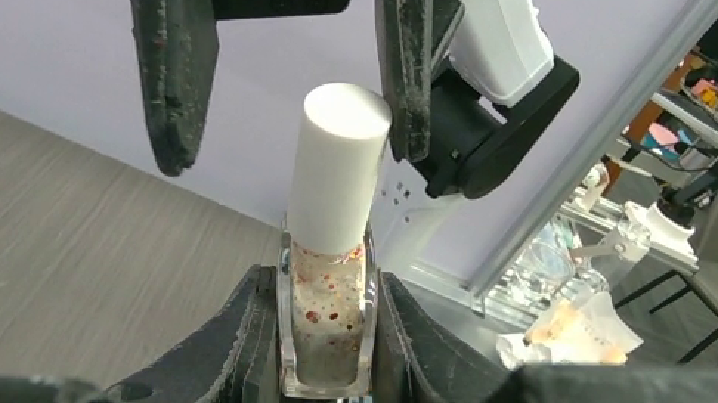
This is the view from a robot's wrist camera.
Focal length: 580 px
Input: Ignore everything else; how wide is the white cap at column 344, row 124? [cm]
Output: 1.5 cm
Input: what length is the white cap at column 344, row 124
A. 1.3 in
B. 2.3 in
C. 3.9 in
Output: A
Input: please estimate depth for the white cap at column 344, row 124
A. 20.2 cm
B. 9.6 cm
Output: B
